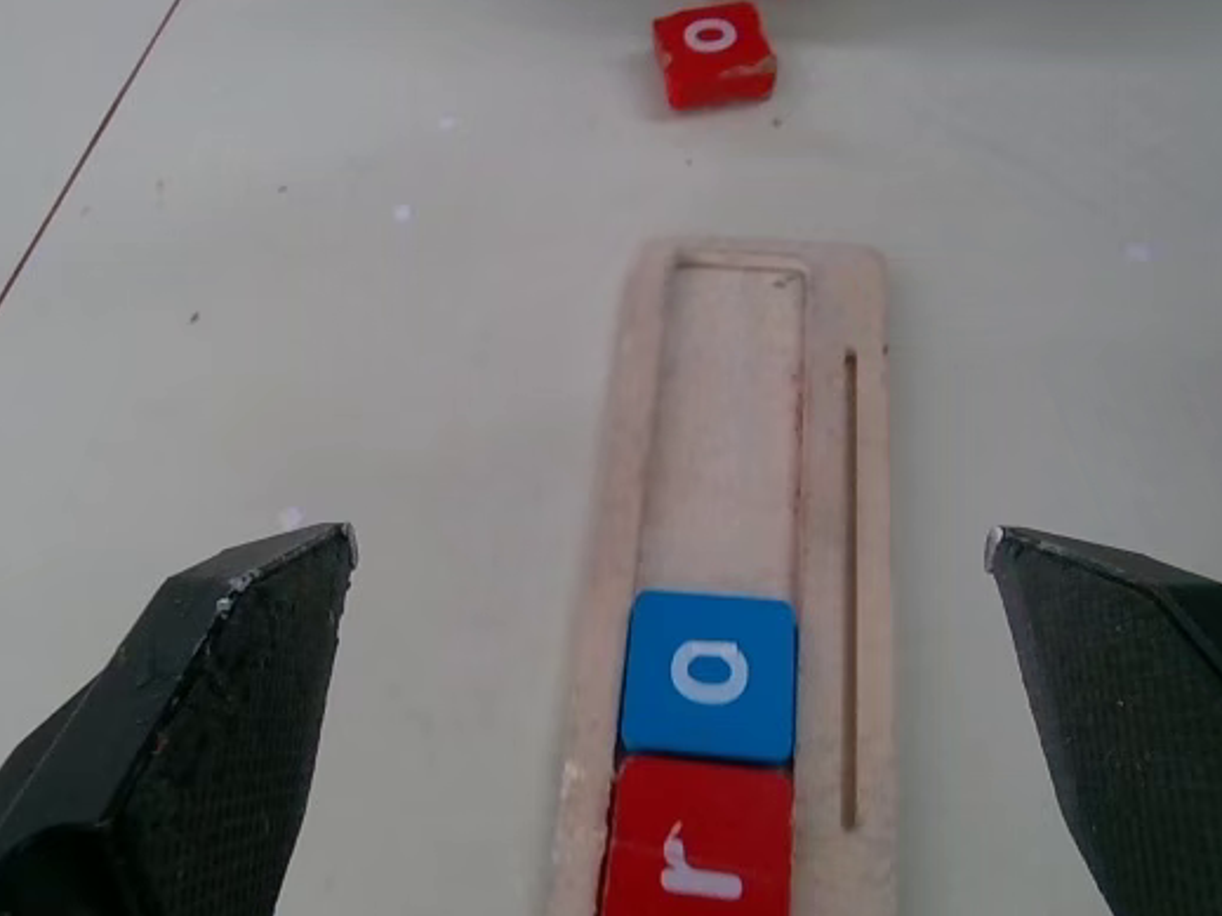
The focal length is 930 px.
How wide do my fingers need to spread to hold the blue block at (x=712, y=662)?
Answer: About 3.1 cm.
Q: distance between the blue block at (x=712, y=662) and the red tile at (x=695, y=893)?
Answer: About 4.0 cm.
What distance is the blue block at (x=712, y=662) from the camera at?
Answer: About 17.4 cm.
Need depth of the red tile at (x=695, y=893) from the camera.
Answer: About 15.5 cm.
